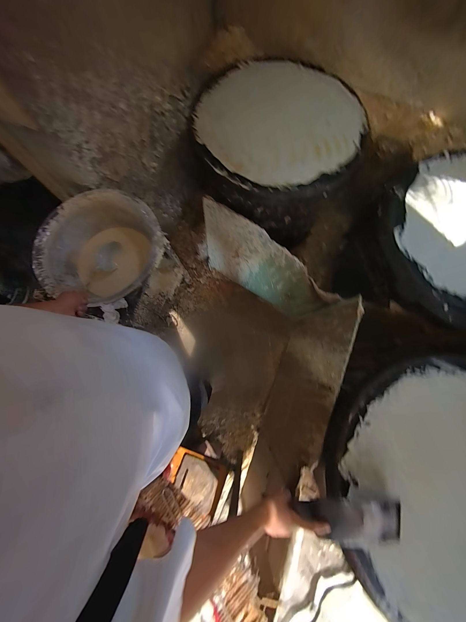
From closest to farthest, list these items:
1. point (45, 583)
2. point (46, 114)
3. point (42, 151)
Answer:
point (45, 583), point (46, 114), point (42, 151)

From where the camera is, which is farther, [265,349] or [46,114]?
[265,349]

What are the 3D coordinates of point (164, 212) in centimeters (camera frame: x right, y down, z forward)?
(-37.7, -54.3, 117.4)

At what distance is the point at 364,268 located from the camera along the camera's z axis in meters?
0.825

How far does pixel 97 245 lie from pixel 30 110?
0.382 metres

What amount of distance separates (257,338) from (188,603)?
1.051m

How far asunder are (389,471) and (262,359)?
783 millimetres

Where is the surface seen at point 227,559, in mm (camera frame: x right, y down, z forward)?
(-9, 380, 326)

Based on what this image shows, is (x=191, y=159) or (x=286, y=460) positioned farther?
(x=191, y=159)

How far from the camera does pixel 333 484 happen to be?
510 millimetres

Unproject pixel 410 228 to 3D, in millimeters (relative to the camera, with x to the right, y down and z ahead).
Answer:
(531, -246, 635)

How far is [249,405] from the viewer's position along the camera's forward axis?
1.208 meters

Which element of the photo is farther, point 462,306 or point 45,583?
point 462,306

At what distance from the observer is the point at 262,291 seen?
1.218 m

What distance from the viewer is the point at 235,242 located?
0.949 meters

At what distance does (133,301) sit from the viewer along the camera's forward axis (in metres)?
0.819

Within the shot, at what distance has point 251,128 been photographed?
68.2cm

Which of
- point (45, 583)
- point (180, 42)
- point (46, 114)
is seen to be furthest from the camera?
point (180, 42)

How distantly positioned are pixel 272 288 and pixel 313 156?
22.80 inches

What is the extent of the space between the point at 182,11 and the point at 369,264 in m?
1.195

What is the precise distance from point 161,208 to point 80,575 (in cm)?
127.3

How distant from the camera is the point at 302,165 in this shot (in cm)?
68.2

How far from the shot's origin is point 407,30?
2.593ft
